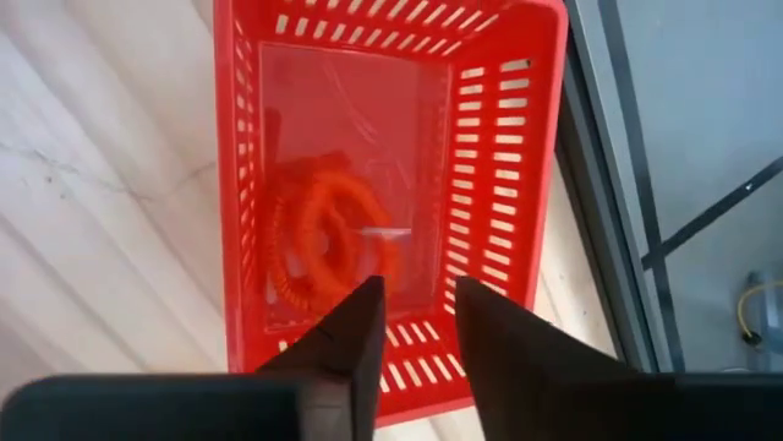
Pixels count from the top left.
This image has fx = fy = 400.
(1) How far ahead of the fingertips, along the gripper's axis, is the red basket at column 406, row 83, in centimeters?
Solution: I'd say 9 cm.
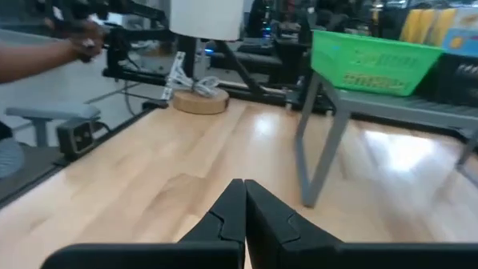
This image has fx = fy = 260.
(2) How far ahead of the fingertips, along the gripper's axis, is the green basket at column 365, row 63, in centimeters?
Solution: I'd say 21 cm.
